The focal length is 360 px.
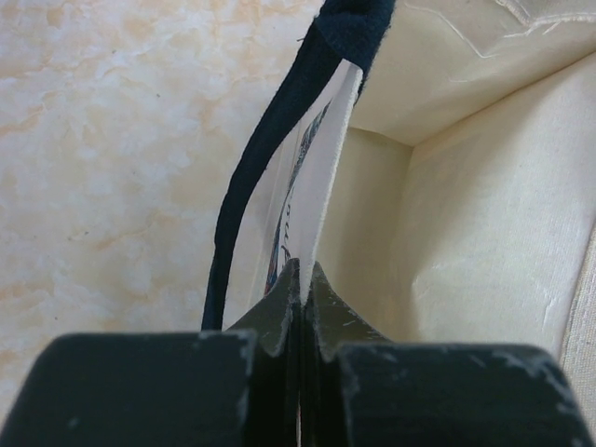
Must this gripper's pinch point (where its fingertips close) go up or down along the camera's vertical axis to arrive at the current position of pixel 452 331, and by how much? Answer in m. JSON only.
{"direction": "down", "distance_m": 0.047}

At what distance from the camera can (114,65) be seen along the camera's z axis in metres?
0.340

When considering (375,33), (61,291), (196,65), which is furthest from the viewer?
(196,65)

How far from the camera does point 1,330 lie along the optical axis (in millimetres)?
302

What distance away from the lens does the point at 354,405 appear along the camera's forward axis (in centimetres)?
3.1

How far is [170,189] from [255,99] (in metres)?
0.121

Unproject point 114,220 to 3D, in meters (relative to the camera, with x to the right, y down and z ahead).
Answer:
(-0.170, -0.003, 0.326)

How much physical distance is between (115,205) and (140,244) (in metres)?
0.042

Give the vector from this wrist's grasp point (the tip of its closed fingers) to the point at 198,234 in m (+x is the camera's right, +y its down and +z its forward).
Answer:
(-0.097, -0.010, 0.188)

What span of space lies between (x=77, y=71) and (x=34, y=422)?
391 millimetres

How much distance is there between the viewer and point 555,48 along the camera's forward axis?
0.185 metres

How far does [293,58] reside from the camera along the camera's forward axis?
0.372 meters

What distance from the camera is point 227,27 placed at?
36.4cm

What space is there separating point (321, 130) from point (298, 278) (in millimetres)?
50

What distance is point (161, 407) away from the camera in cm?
3.0

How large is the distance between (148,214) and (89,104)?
0.116 meters

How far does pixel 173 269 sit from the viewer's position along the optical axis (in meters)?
0.330

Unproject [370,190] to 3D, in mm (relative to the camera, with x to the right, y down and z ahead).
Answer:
(60, -30, 322)

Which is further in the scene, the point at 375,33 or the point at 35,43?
the point at 35,43

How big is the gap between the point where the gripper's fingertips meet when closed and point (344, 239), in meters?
0.174

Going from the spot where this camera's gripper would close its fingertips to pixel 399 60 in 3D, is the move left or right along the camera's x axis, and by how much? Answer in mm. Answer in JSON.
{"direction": "right", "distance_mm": 59}

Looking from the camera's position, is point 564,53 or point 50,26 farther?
point 50,26

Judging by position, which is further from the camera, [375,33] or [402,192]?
[402,192]

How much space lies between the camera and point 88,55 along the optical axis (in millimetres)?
337

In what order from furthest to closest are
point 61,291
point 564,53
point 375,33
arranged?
point 61,291 → point 564,53 → point 375,33

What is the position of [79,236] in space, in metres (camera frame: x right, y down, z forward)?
(-0.198, 0.011, 0.319)

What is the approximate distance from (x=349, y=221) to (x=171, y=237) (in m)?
0.162
